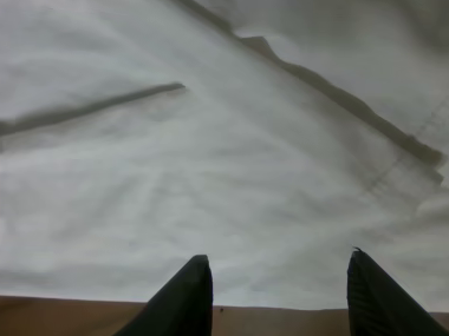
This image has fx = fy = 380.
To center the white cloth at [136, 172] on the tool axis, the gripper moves 7.5 centimetres left and 2.7 centimetres down.
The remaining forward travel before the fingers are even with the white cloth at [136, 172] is 10.6 centimetres.
